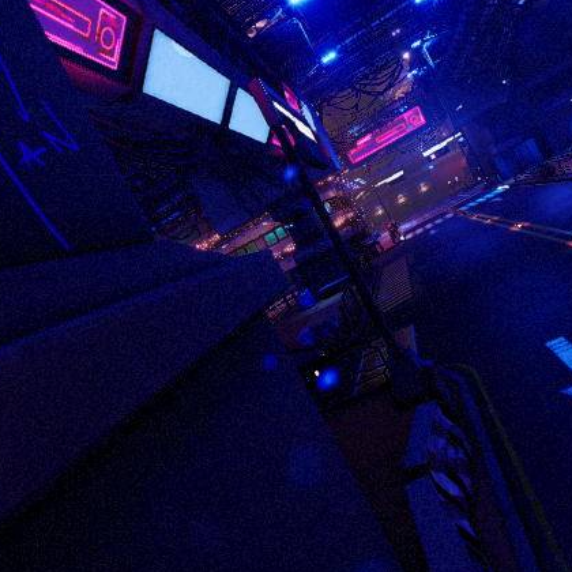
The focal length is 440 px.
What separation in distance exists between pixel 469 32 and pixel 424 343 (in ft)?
90.2

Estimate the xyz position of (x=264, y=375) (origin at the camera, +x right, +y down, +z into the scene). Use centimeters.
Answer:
(-17, 76, 382)

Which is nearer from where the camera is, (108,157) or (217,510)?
(217,510)

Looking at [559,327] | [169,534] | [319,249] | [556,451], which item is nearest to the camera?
[169,534]

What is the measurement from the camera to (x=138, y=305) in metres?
2.28

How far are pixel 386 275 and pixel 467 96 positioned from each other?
89.7 feet

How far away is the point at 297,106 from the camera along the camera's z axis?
73.9ft

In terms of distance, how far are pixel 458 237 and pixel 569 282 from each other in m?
16.1

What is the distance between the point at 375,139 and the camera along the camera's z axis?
6403 centimetres

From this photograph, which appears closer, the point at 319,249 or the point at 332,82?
the point at 319,249

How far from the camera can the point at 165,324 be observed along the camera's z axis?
2400 mm

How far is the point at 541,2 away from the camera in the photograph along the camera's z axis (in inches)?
1620

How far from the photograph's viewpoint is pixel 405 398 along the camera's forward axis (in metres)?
8.85

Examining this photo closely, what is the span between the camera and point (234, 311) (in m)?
3.21

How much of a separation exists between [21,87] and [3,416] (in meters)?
2.94

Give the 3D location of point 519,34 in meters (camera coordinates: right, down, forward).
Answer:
(23.09, -24.86, 40.56)

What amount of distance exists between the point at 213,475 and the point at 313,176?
2753 cm

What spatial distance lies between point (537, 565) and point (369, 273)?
24556 mm

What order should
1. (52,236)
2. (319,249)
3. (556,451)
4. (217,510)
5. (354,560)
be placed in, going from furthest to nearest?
(319,249) → (556,451) → (354,560) → (52,236) → (217,510)

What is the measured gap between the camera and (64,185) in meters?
3.31

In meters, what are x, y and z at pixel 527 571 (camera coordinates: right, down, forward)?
(2.34, 2.74, 4.27)

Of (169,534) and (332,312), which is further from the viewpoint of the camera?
(332,312)

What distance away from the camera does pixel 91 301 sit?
247cm
